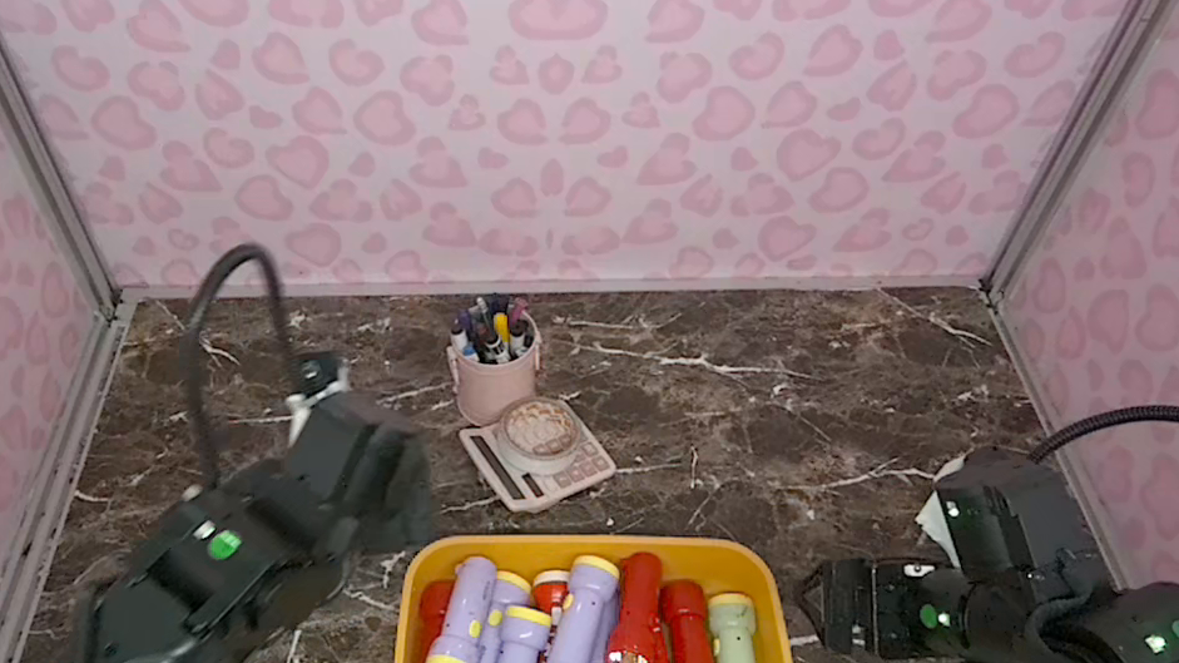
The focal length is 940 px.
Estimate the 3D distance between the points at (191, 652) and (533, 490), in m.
0.574
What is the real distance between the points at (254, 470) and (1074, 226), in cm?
100.4
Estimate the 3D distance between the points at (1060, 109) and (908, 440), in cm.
41.4
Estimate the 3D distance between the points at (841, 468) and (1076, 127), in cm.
46.8
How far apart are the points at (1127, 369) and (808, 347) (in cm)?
33.9
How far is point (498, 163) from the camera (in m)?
1.124
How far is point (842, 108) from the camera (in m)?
1.072
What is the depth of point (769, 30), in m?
1.003
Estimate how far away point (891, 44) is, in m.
1.012
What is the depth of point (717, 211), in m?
1.180
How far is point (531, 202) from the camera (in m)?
1.170
